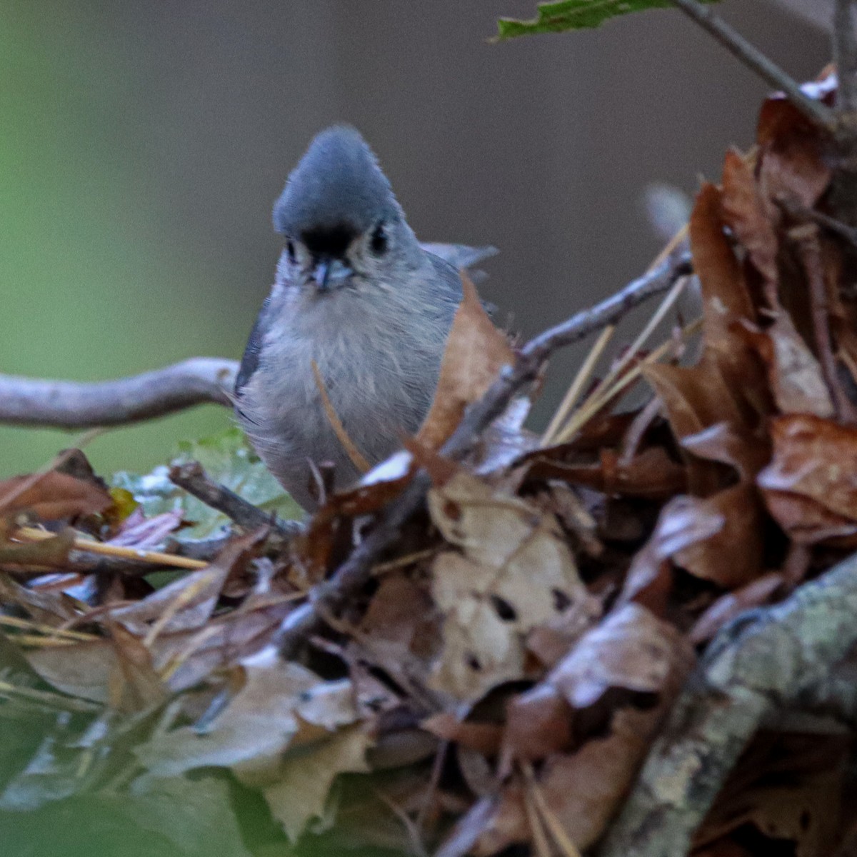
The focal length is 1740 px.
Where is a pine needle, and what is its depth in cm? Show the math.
Position in the image: (114, 549)
Endpoints: (14, 532), (205, 566)
Apparent span = sqrt((205 - 14)^2 + (566 - 532)^2) = 194 px
True span ≈ 4.7 cm
Depth = focal length * true span / apparent span = 1740 * 4.7 / 194 = 42.2 cm
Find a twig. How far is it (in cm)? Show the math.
Position in the image: (466, 442)
Endpoints: (274, 641), (682, 253)
Apparent span = sqrt((682 - 274)^2 + (641 - 253)^2) = 563 px
True span ≈ 11.4 cm
Depth = focal length * true span / apparent span = 1740 * 11.4 / 563 = 35.2 cm
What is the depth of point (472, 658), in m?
0.333
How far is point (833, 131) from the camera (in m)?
0.361
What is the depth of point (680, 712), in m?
0.316
